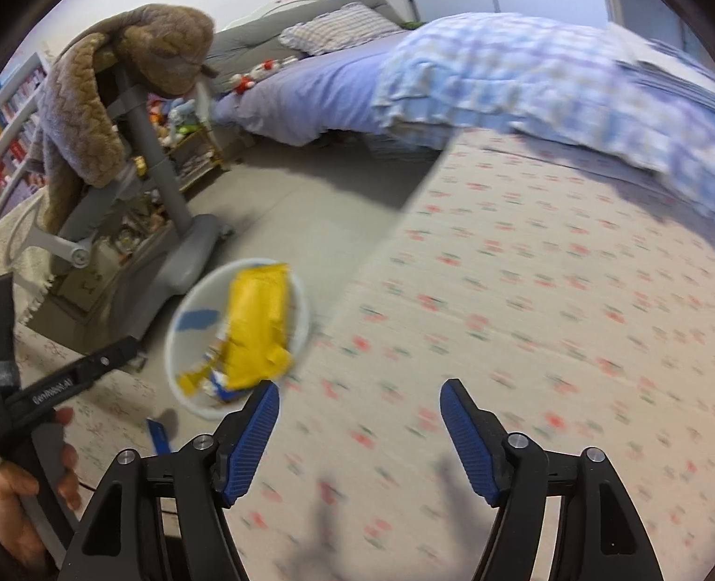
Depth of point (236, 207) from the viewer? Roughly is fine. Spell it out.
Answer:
One thousand one hundred eight millimetres.
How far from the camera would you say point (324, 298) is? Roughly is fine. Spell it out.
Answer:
Six hundred seventy-two millimetres.
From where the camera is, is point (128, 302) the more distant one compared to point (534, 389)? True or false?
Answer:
True.
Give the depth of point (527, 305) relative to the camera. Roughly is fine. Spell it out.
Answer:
One hundred ninety-three millimetres.
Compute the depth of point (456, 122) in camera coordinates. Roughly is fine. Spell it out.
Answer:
Three hundred eighty-one millimetres.
